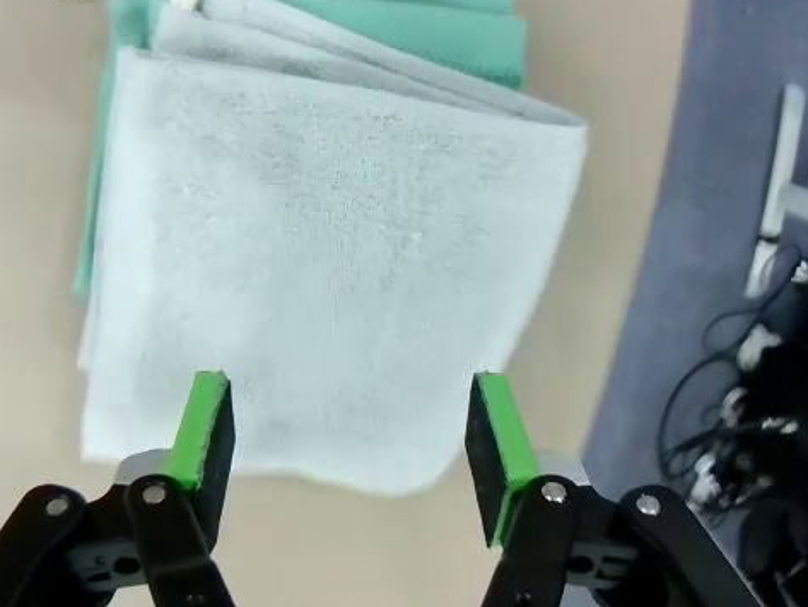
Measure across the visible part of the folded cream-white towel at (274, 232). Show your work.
Physical size ≈ 18.5 cm
Edge pixels: (98, 211), (550, 265)
Apparent size = √((550 − 98)² + (265 − 211)²) = 455 px
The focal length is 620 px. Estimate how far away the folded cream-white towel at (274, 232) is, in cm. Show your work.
Distance from the camera = focal length × physical size / apparent size = 620 × 18.5 / 455 = 25.2 cm
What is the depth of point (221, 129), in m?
0.23
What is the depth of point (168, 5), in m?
0.23
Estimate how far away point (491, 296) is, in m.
0.25
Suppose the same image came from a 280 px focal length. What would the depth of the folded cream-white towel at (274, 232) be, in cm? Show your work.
Distance from the camera = focal length × physical size / apparent size = 280 × 18.5 / 455 = 11.4 cm
